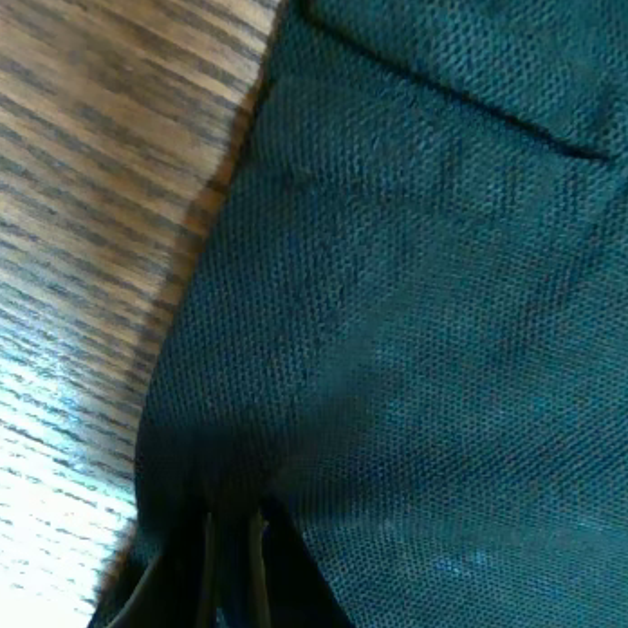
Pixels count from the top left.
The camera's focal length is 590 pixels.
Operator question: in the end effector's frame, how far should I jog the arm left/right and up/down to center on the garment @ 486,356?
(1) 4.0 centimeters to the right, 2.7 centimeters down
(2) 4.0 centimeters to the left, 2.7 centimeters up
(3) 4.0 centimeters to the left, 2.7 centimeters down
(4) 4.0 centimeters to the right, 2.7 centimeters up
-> 4
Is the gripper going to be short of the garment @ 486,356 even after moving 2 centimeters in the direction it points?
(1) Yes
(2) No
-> 2
